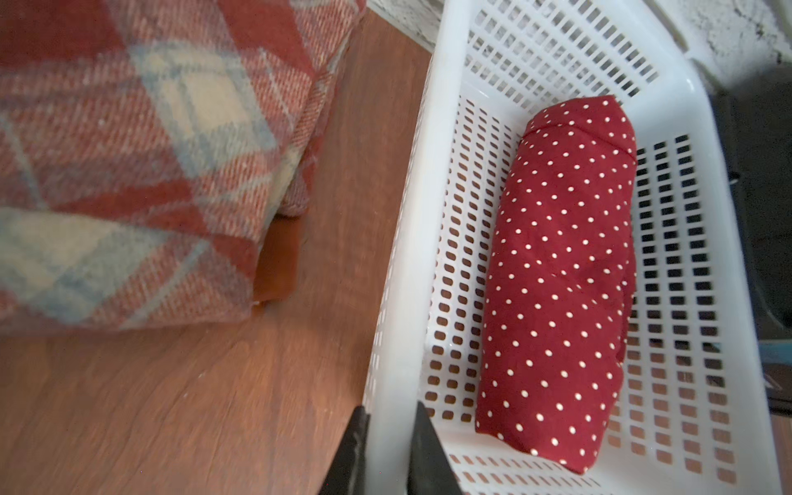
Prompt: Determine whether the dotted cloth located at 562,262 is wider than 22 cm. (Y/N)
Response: N

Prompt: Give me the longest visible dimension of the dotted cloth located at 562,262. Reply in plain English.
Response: I make the dotted cloth located at 562,262 about 26.1 cm.

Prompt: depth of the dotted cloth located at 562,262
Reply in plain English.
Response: Maybe 19.4 cm.

